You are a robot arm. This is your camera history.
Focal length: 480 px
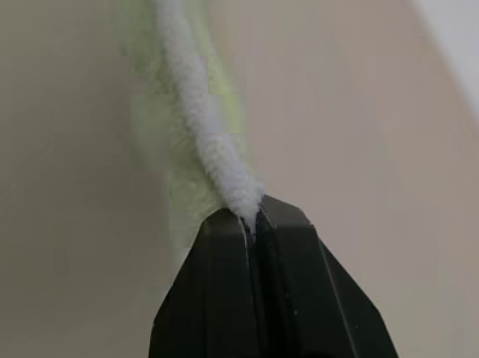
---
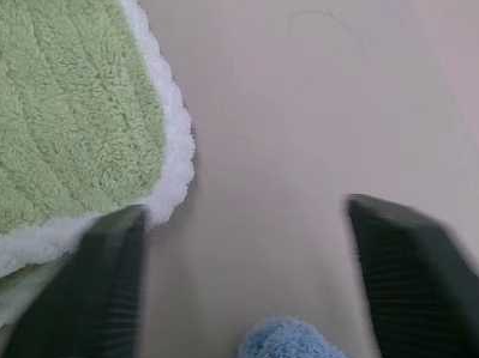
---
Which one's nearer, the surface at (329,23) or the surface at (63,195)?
The surface at (63,195), it seems.
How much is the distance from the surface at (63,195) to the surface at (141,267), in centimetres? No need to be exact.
roughly 4 cm
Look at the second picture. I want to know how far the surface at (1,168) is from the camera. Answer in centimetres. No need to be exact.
Close to 11 cm.
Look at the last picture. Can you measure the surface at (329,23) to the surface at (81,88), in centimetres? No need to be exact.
approx 14 cm
